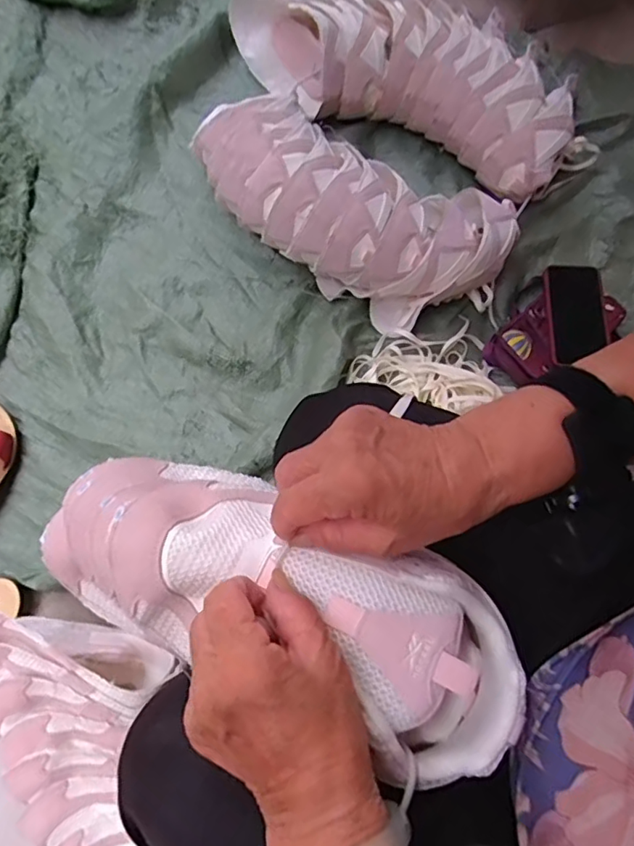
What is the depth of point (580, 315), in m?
0.806
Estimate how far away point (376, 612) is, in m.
0.290
